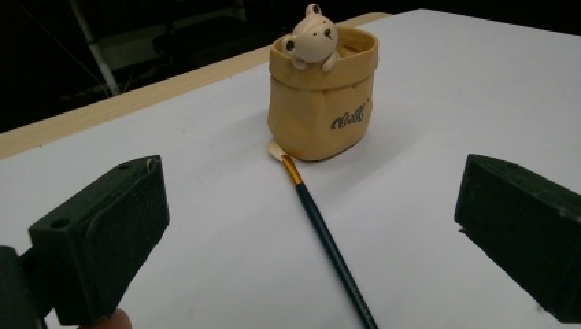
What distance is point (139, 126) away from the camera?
0.284 meters

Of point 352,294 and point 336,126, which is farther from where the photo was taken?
point 336,126

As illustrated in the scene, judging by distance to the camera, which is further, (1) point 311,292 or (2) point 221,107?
(2) point 221,107

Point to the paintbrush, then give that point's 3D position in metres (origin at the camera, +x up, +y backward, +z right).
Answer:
(328,239), at (-0.043, -0.171, 0.022)

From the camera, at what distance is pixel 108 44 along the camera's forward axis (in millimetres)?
1349

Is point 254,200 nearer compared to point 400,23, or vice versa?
point 254,200

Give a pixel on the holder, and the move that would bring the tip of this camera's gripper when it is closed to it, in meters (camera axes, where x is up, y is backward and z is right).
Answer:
(319, 103), offset (0.048, -0.084, 0.010)

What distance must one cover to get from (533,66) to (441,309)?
333 mm

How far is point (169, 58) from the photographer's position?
1061 mm

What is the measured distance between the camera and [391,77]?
331mm

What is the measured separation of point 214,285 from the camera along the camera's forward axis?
0.158m

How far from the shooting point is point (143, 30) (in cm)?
139.5

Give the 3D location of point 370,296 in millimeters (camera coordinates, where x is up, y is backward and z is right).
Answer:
(-67, -150, 40)

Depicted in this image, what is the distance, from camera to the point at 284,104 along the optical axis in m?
0.210

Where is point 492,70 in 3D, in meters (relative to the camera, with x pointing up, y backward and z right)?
(0.106, -0.332, 0.228)

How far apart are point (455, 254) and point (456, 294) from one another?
24 mm

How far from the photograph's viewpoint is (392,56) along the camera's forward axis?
0.373 metres

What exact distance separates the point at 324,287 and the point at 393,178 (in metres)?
0.097

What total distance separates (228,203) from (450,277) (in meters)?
0.139
